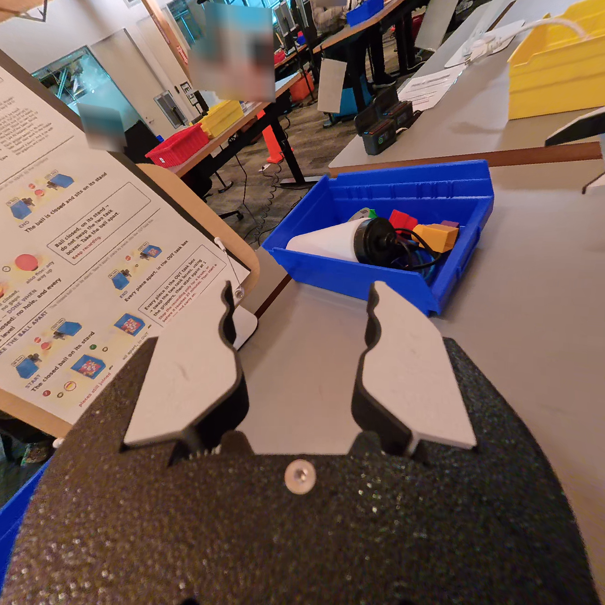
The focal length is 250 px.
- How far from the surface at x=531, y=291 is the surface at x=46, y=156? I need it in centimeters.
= 61.6
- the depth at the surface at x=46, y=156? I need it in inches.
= 12.3
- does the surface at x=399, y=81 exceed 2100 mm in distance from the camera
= yes
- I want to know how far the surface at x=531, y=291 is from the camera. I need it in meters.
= 0.309
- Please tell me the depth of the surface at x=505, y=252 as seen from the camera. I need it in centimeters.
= 35.5
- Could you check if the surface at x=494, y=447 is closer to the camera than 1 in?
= no
